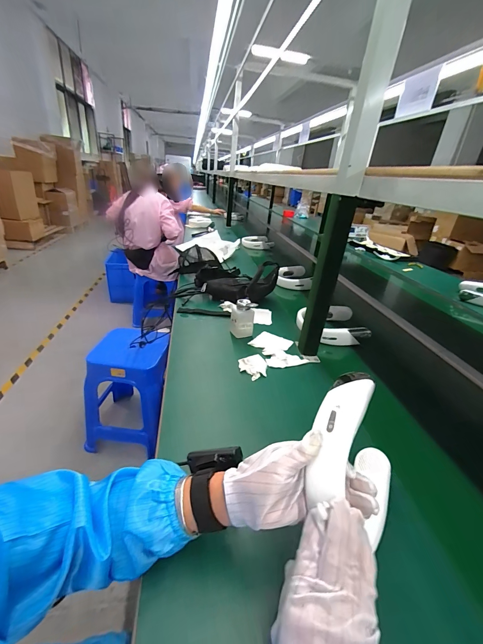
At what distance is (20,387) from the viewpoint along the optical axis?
1.604 meters

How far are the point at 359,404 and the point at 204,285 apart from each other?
0.754 meters

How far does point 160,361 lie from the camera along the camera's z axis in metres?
1.102

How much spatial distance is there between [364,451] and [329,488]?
0.207 meters

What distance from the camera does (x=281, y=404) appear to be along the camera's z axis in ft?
2.092

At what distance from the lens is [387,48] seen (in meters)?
0.485

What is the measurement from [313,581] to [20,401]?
1.800 m

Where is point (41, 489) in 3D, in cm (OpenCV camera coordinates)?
(-23.7, 19.9, 33.5)

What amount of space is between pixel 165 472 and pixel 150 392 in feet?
2.667

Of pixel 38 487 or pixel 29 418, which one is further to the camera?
pixel 29 418

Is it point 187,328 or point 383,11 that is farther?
point 187,328

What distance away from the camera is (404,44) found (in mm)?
1525

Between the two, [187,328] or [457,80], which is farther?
[457,80]

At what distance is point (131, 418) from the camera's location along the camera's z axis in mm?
1517

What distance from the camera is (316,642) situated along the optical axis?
0.226m

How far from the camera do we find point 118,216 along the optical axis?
6.843ft

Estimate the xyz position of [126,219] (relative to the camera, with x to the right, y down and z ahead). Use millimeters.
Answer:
(-821, -732, 2022)

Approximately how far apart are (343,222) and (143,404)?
0.977 m

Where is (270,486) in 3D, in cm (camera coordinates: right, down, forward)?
(2.9, 16.6, 28.5)

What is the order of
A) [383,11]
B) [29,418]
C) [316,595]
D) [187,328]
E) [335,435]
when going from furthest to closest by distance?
[29,418]
[187,328]
[383,11]
[335,435]
[316,595]

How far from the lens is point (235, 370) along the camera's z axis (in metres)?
0.679

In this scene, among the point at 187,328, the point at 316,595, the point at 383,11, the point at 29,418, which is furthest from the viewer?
the point at 29,418

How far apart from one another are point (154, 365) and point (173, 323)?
0.305 m
